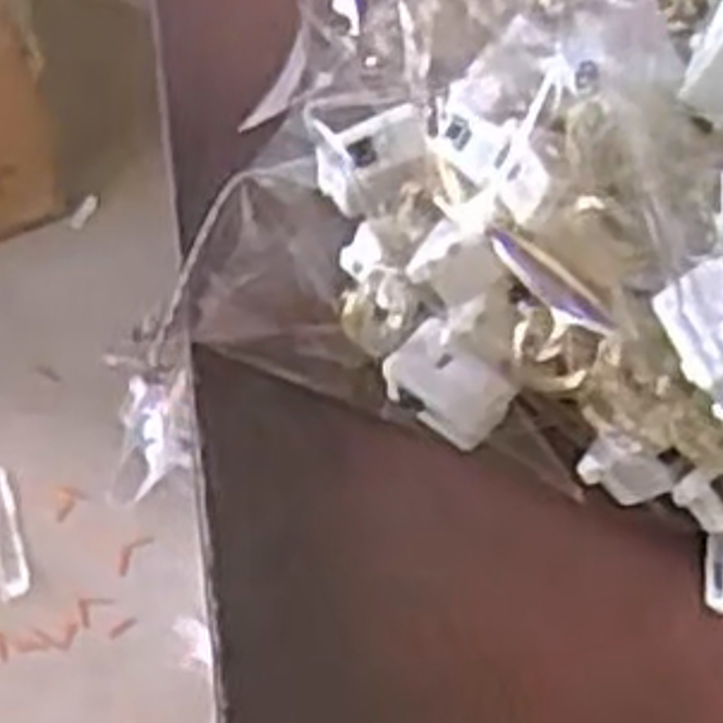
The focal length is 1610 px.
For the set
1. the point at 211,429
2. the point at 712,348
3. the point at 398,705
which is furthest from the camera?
the point at 211,429

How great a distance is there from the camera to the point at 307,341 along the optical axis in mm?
384

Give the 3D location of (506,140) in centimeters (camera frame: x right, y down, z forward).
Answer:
(3.2, -4.9, 36.1)

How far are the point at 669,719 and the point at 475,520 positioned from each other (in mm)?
60

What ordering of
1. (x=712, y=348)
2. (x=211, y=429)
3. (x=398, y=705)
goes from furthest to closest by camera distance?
(x=211, y=429)
(x=398, y=705)
(x=712, y=348)

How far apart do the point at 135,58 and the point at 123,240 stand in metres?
0.23

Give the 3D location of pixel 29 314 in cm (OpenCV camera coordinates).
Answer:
(-25.8, -3.6, 123.6)

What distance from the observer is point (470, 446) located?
369mm

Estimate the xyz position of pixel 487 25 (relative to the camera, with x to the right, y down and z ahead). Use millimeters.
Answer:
(28, -75, 362)

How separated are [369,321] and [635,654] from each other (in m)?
0.10

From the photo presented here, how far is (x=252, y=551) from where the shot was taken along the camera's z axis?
355 millimetres

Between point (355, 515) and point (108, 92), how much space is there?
1.09 metres

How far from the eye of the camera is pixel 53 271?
125.1 cm

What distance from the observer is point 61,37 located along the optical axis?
1401mm

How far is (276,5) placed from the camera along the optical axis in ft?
1.46

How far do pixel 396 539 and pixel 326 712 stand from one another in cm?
4.4

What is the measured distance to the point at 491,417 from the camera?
0.37m

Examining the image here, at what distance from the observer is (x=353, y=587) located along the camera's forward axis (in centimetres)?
35.3

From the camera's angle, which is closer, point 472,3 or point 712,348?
point 712,348

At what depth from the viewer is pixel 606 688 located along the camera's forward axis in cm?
33.7

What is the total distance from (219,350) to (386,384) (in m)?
0.04

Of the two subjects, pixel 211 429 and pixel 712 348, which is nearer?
pixel 712 348

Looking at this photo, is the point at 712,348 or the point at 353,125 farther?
the point at 353,125
